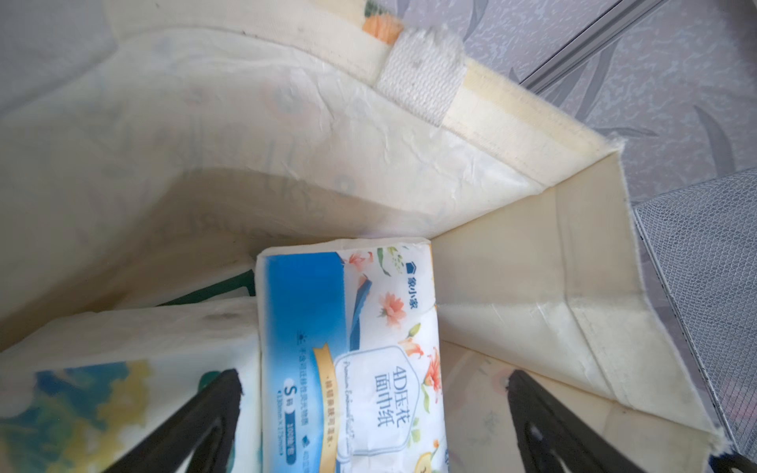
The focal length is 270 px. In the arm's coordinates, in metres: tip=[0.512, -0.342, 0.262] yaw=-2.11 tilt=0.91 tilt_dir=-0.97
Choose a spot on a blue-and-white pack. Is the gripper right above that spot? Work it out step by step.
Blue-and-white pack: at (353, 408)
Going straight down, the gripper lands at: (345, 374)
Offset right in the image ≈ 0.006 m
Offset up in the image ≈ -0.014 m
Image right, in the arm's axes = (cos(yaw), sin(yaw)) = (cos(-2.11), sin(-2.11)) = (-0.513, -0.858)
Image up, in the arm's axes = (-sin(yaw), cos(yaw)) = (0.858, -0.513)
Move = offset right × image right + offset up × image up = 0.006 × (-0.513, -0.858) + (-0.014) × (0.858, -0.513) = (-0.015, 0.002) m
Goal = tip + move = (0.512, -0.342) + (-0.015, 0.002) = (0.497, -0.340) m
Distance to move = √((-0.015)² + 0.002²) = 0.015 m
Lined up (within 0.02 m)? 0.015 < 0.02, so yes
